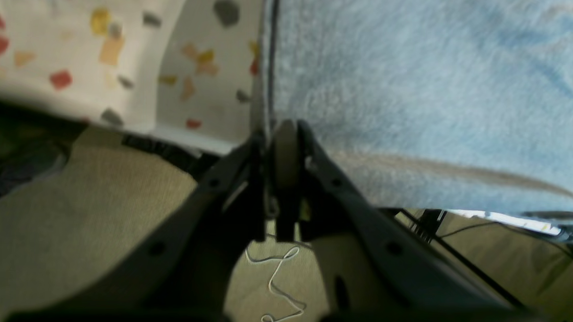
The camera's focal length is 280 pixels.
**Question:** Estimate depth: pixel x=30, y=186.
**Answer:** Roughly 82.5 centimetres.

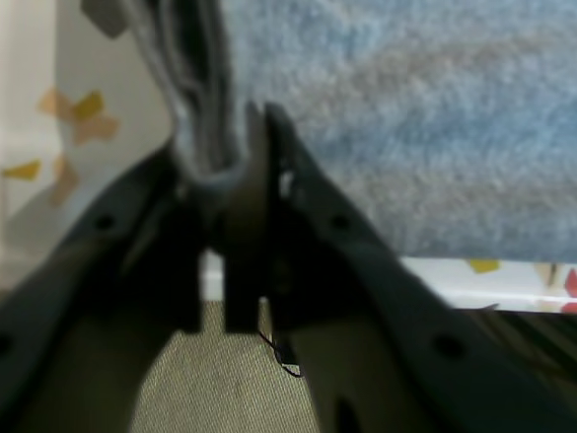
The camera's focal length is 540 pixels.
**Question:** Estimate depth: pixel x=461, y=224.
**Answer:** Roughly 17.1 centimetres.

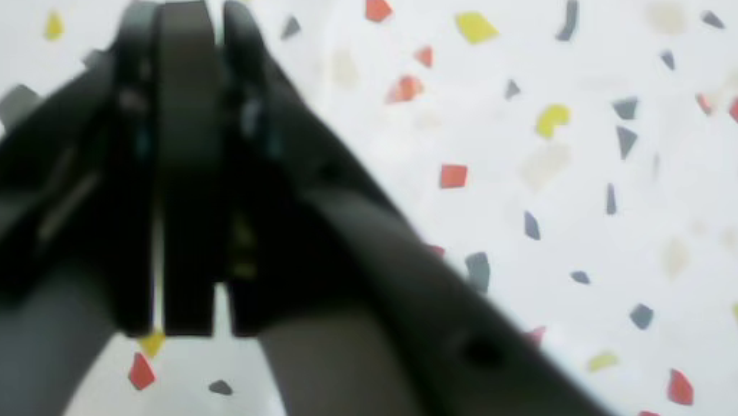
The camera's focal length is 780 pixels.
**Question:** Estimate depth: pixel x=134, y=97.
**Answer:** Roughly 9.2 centimetres.

